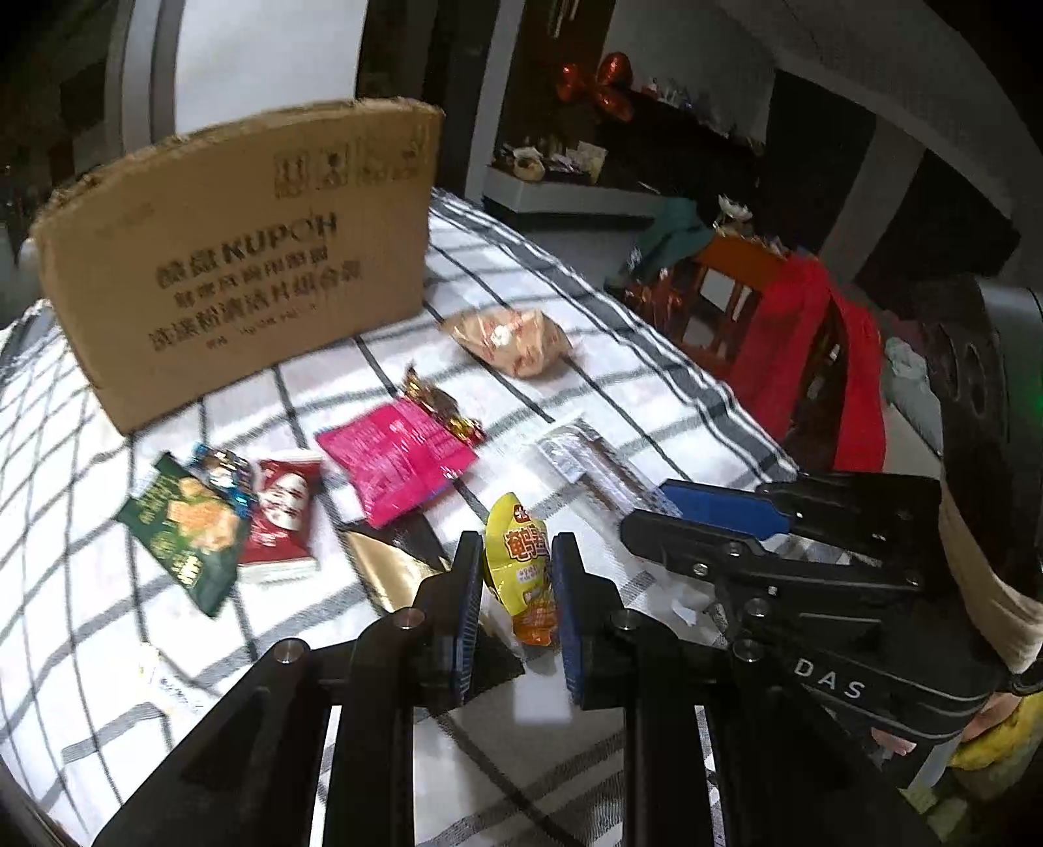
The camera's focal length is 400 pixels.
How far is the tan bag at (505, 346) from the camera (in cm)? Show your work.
Physical size ≈ 4.0 cm
Endpoints: (504, 374), (507, 308)
Size in pixels = √((507 − 504)² + (374 − 308)²) = 66 px
Depth = focal length × physical size ÷ size in pixels = 400 × 4.0 ÷ 66 = 24.2 cm
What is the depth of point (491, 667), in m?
0.139
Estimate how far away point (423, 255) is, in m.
0.234
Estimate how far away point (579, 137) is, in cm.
207.6
